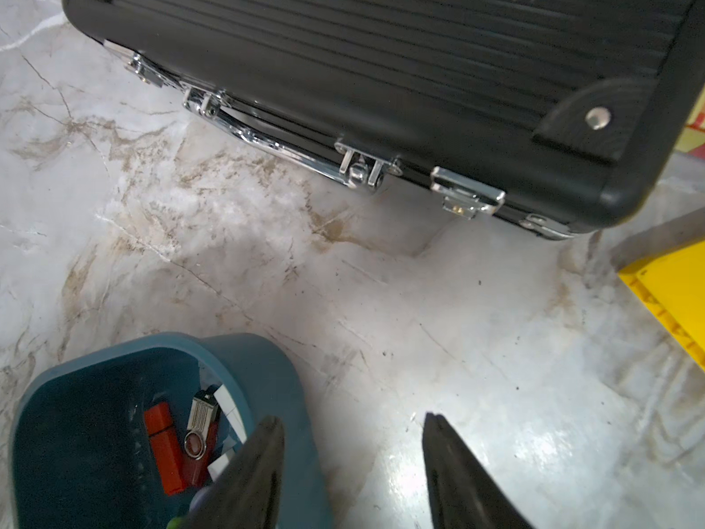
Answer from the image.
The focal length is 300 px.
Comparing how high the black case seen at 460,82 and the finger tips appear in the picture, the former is higher.
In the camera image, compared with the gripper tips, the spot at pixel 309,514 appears lower.
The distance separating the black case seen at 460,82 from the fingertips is 114 mm.
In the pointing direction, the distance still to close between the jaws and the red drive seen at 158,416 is 76 mm.
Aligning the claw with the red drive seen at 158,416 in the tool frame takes 137 mm to the left and 93 mm down.
